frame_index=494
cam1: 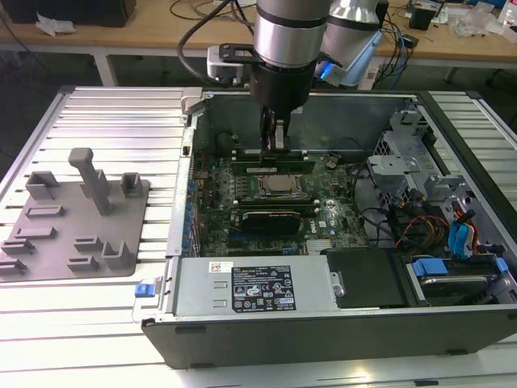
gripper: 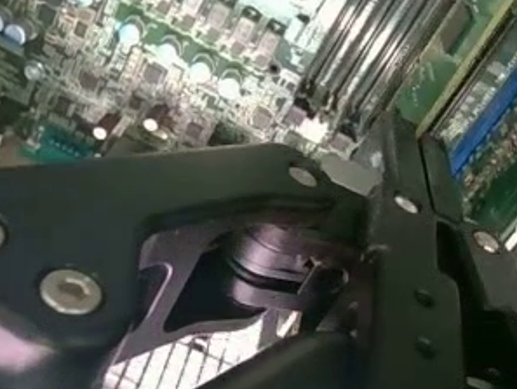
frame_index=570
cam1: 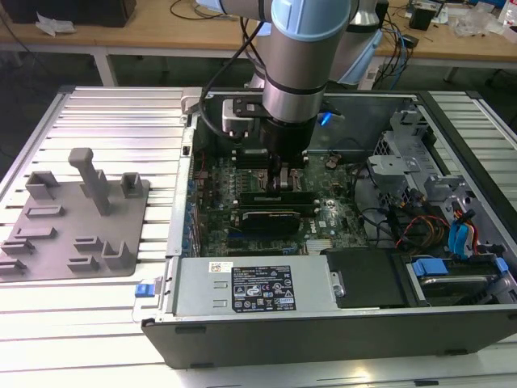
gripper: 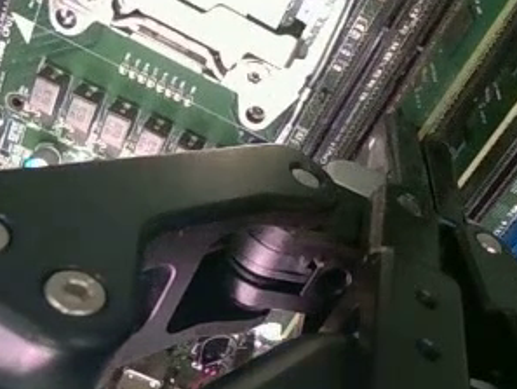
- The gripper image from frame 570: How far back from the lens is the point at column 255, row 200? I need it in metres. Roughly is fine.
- 0.11 metres
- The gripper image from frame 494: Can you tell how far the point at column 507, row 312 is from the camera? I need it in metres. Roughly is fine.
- 0.10 metres
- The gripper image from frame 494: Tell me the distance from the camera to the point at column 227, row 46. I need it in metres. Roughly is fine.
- 0.27 metres
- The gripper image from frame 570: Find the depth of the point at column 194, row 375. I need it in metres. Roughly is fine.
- 0.24 metres
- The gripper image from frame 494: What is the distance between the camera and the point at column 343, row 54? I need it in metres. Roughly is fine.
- 0.26 metres
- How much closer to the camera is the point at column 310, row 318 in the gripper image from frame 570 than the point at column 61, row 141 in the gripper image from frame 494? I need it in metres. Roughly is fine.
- 0.18 metres
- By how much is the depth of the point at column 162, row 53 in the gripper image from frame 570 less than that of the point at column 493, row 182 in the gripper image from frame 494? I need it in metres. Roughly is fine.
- 0.04 metres
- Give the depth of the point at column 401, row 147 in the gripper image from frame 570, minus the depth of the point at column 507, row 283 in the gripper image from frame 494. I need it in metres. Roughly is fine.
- 0.03 metres
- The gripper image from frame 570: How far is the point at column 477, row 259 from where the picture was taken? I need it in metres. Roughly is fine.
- 0.12 metres
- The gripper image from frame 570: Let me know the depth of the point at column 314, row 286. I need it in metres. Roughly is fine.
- 0.12 metres
